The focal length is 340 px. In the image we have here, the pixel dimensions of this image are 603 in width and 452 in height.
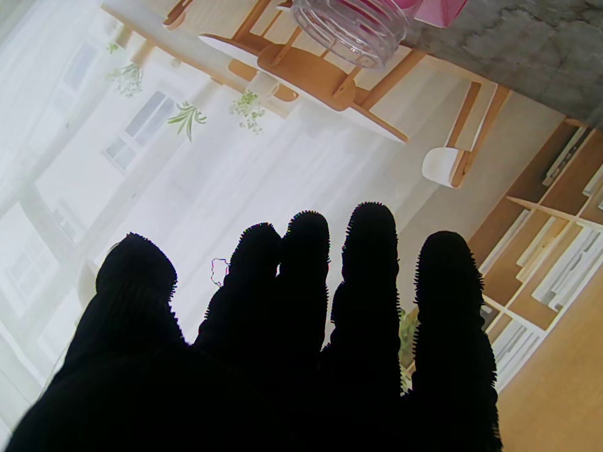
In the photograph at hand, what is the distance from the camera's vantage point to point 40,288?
1.814ft

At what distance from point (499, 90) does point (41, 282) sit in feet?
2.45

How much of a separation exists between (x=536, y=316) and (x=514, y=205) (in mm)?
120

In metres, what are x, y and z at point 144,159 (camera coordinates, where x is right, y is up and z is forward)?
(-0.260, 0.111, 0.553)

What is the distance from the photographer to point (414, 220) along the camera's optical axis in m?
0.42

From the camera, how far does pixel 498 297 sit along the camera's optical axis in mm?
377

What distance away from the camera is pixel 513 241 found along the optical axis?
38.9 centimetres

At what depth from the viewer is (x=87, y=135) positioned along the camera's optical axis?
613mm

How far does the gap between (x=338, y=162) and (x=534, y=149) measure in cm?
22.4

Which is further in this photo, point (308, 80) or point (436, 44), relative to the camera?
point (308, 80)

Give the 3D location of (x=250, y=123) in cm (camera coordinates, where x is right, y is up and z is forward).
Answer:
(-7.7, 15.3, 50.9)

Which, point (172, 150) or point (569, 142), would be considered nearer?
point (569, 142)

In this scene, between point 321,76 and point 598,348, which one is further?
point 321,76

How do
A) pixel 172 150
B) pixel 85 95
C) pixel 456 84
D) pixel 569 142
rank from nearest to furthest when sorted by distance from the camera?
pixel 569 142 < pixel 456 84 < pixel 172 150 < pixel 85 95

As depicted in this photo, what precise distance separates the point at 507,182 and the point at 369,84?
216 millimetres

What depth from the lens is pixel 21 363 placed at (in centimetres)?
53.6

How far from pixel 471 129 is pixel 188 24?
510 millimetres

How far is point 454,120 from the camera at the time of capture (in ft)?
1.45

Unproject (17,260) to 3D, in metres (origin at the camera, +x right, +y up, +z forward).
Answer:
(-0.513, -0.062, 0.583)

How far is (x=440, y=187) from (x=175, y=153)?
0.39 metres

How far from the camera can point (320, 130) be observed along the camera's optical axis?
0.48 m

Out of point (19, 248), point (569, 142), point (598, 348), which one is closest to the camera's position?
point (598, 348)

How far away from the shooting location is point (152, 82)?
1.981 ft
